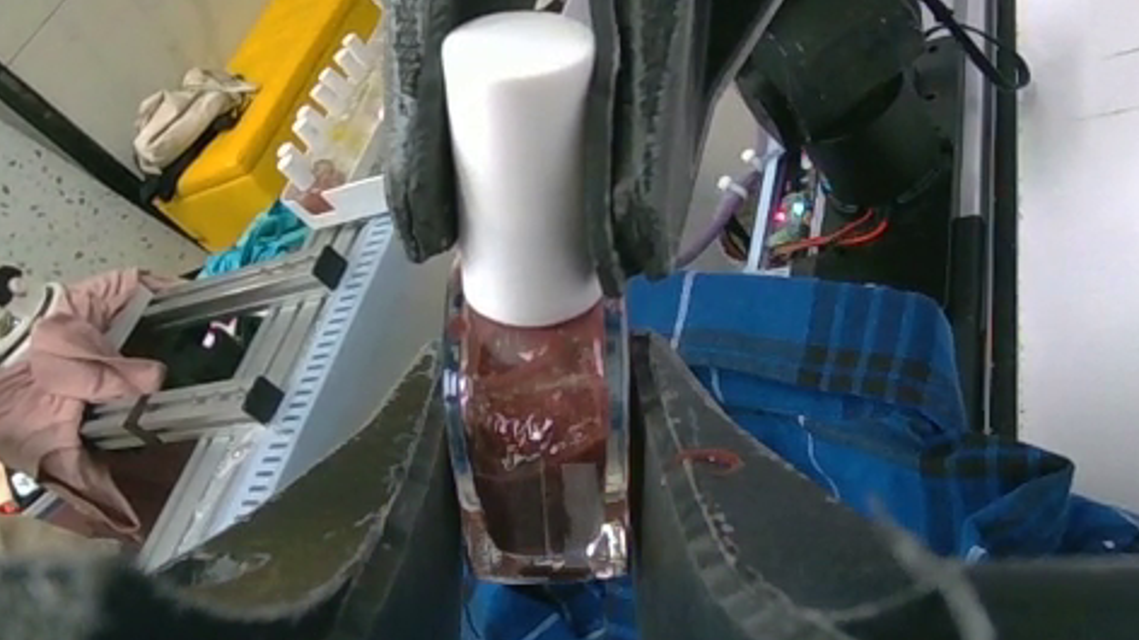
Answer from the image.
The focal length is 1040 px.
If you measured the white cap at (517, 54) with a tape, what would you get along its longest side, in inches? It comes to about 1.3 inches.
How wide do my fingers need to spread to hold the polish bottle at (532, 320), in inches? 0.7 inches, roughly.
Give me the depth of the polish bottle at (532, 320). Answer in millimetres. The polish bottle at (532, 320) sits about 112 millimetres away.
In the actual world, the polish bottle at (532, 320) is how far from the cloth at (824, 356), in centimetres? That's roughly 21.4 centimetres.
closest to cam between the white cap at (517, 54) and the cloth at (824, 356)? The white cap sits closer.
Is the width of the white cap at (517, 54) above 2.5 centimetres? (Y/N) N
